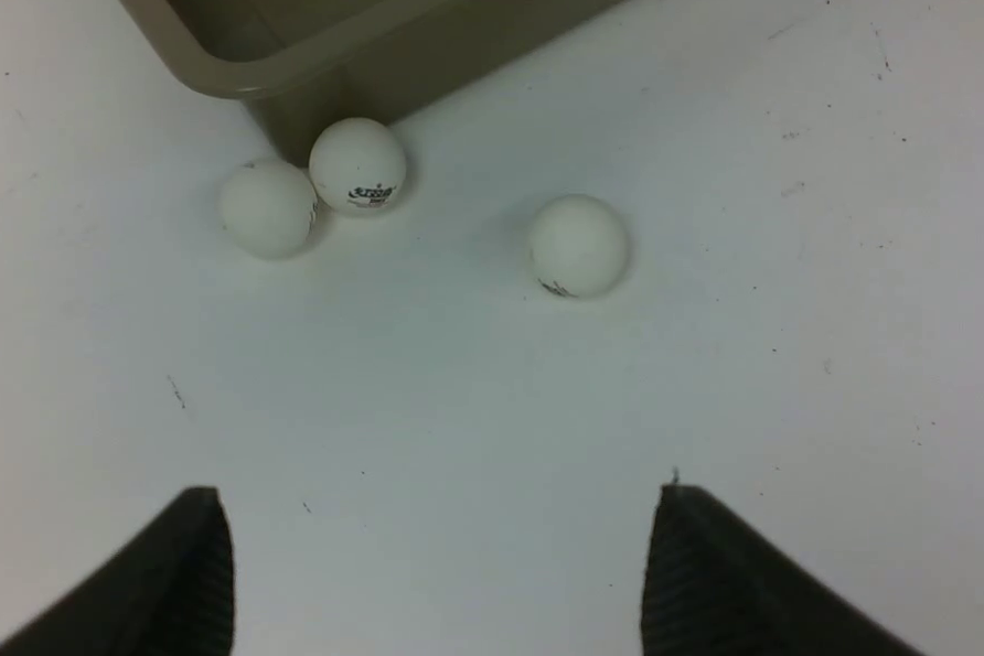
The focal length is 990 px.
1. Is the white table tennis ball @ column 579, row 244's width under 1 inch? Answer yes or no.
no
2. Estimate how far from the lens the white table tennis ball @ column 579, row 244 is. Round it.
About 15 inches.
